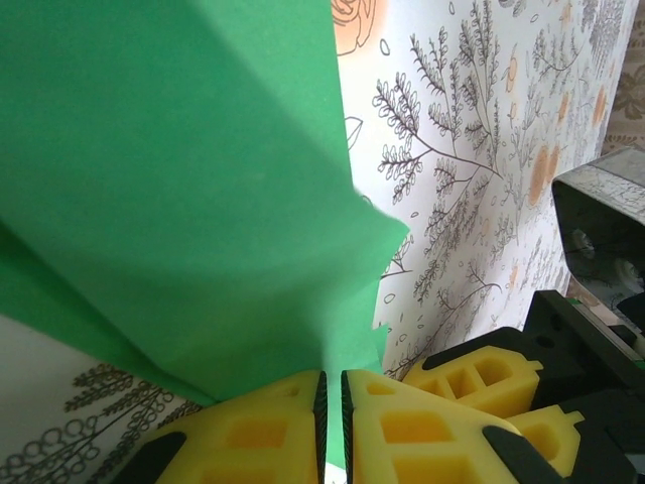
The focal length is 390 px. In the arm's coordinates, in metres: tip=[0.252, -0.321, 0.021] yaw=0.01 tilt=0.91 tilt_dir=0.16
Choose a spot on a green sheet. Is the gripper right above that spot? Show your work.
Green sheet: pixel (184, 217)
Spot straight below the gripper: (320, 379)
Error right in the picture ≈ -0.030 m
Error up in the picture ≈ 0.047 m
Picture right, in the arm's axes = (cos(yaw), sin(yaw)) = (cos(0.01), sin(0.01)) = (1.000, 0.010)
Picture up, in the arm's axes = (-sin(yaw), cos(yaw)) = (-0.010, 1.000)
Move = error right × picture right + error up × picture up = -0.030 × (1.000, 0.010) + 0.047 × (-0.010, 1.000) = (-0.030, 0.047) m
New position = tip + move = (0.252, -0.321) + (-0.030, 0.047) = (0.222, -0.274) m
Distance to move = √((-0.030)² + 0.047²) = 0.056 m
Lined up (within 0.02 m)? 0.056 ≥ 0.02, so no
